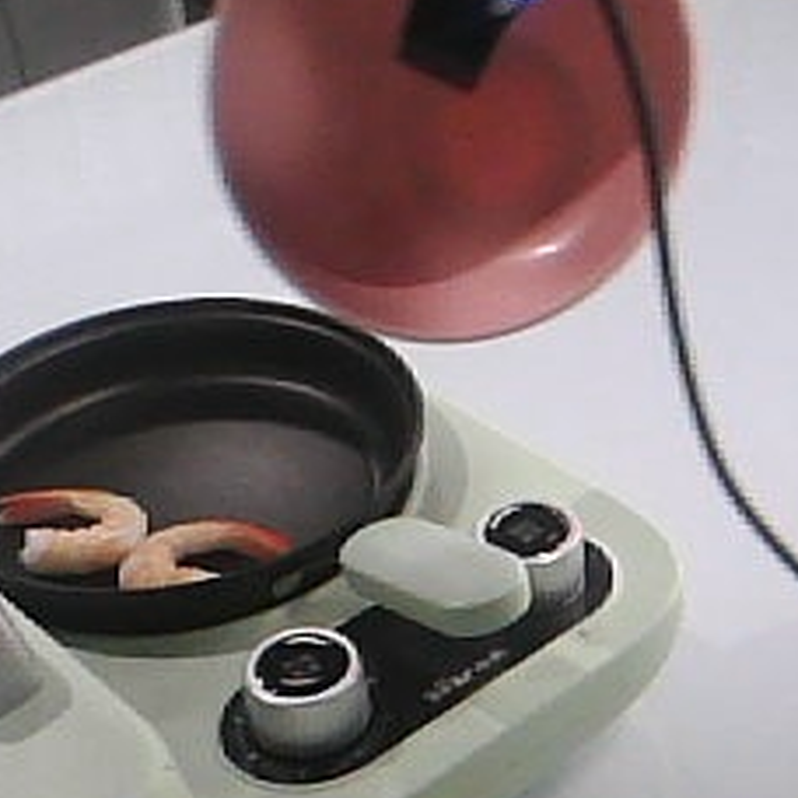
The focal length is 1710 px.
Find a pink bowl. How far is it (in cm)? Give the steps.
Pixel: (439, 211)
Endpoints: (223, 157), (608, 29)
Span in pixels = √((608 − 223)² + (157 − 29)²) = 406 px
True span ≈ 10.9 cm
Depth = focal length × true span / span in pixels = 1710 × 10.9 / 406 = 45.9 cm
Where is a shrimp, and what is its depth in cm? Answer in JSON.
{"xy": [57, 551], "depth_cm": 53.7}
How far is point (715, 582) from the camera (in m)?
0.611
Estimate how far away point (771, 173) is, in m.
0.848
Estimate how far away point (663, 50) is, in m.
0.457
